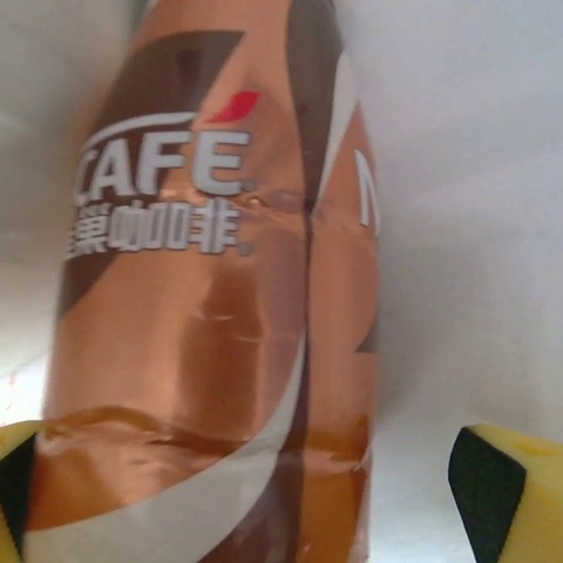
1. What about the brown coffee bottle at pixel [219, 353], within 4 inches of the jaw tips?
Yes
